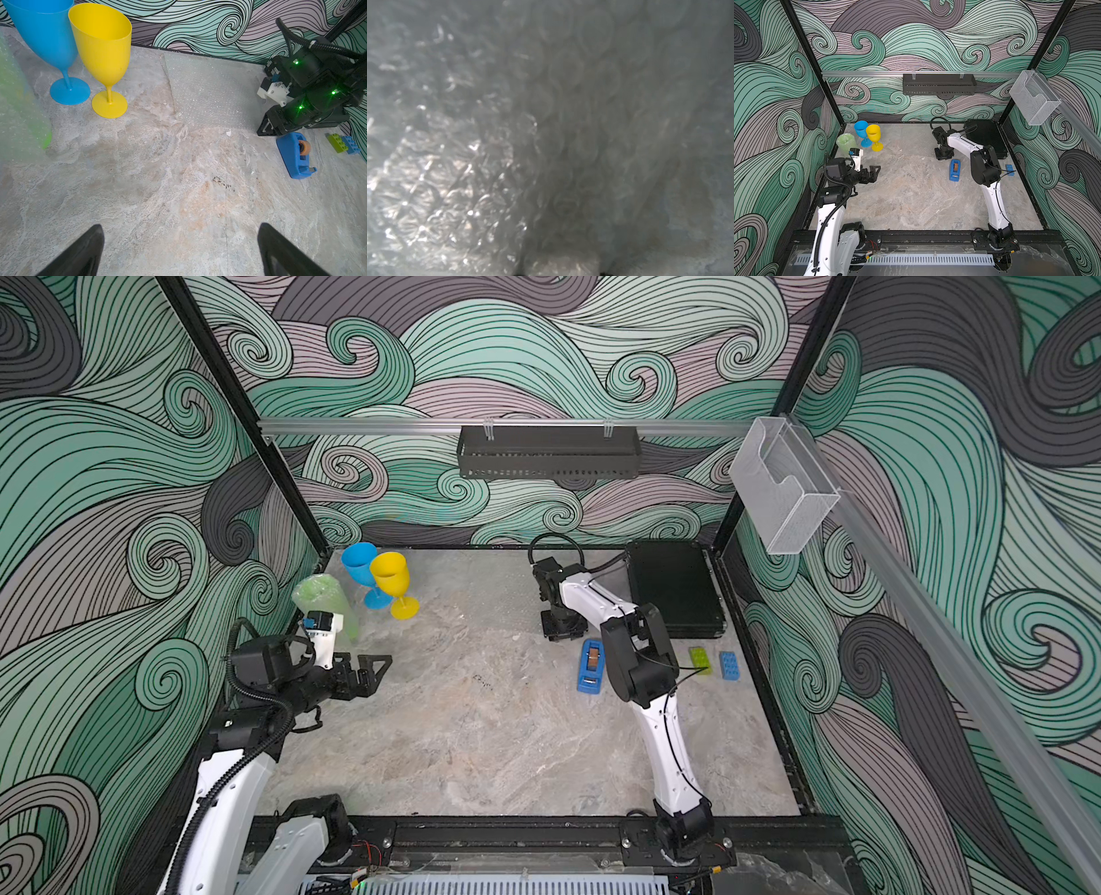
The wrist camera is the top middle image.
the flat bubble wrap at pixel (440, 135) depth (from camera) - 7.7 centimeters
pixel (537, 173) camera distance - 8.2 centimeters
pixel (472, 239) depth estimate - 8.8 centimeters
point-to-point distance the flat bubble wrap at pixel (440, 135)–pixel (390, 81) - 2.0 centimeters
pixel (537, 173) to pixel (438, 156) dist - 3.5 centimeters
